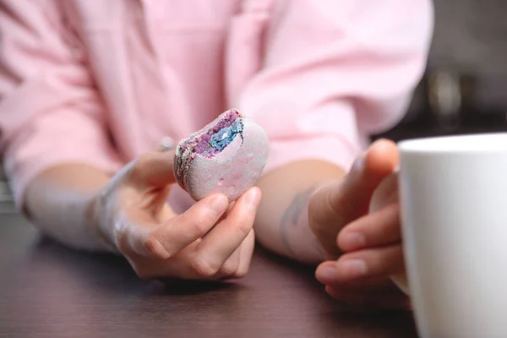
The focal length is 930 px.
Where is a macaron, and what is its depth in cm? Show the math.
Position in the image: (221, 157)
Opposite edges: (178, 183), (264, 131)
Apparent size = √((264 − 178)² + (183 − 131)²) = 100 px
Physical size ≈ 4.7 cm
Distance = focal length × physical size / apparent size = 930 × 4.7 / 100 = 43.7 cm
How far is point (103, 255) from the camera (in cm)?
60.1
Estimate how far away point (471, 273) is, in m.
0.34
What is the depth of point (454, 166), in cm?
34.0
